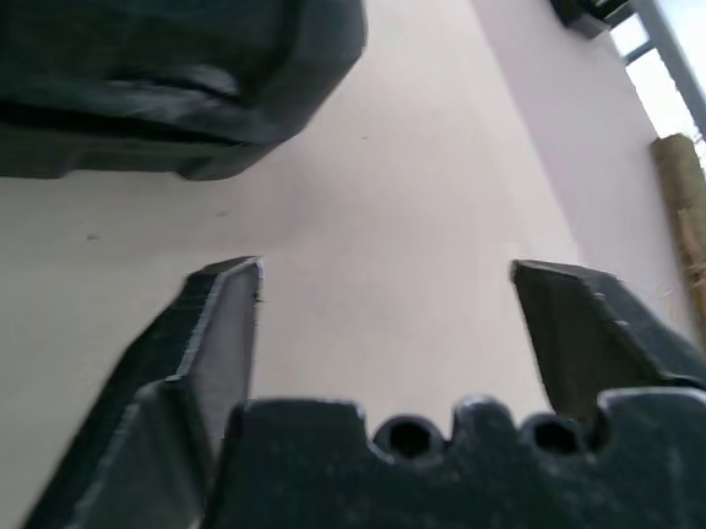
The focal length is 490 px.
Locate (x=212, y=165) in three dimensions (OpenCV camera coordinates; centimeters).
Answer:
(-3.6, -2.6, 12.5)

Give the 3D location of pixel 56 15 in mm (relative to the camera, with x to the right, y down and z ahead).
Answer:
(-45, -38, 73)

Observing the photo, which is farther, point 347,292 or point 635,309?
point 347,292

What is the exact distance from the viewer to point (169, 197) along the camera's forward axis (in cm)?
12.8

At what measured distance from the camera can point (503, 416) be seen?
60 mm

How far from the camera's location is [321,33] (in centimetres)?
9.4

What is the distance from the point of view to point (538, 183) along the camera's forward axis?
0.946 ft

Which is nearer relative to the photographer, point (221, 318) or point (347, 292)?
point (221, 318)

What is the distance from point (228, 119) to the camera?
103 millimetres

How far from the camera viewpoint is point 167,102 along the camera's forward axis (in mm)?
93

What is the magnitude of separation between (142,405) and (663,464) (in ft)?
0.204

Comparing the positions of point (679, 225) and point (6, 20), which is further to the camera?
point (679, 225)

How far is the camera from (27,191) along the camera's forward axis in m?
0.105

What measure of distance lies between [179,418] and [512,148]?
0.858 feet

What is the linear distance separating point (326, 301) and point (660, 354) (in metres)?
0.098

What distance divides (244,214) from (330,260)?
0.104 ft

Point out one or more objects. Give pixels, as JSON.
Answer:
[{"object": "case", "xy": [153, 54]}]

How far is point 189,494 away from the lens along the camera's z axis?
0.233ft
